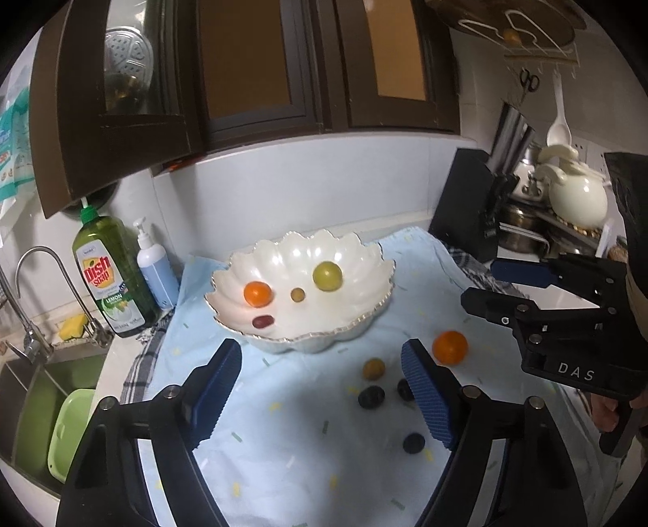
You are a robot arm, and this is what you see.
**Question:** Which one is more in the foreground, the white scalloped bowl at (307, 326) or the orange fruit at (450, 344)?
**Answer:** The orange fruit.

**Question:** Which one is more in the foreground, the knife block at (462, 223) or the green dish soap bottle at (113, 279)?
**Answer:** The green dish soap bottle.

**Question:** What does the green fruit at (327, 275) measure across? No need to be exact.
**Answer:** 5 centimetres.

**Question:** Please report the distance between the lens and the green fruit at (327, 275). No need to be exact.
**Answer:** 39 centimetres.

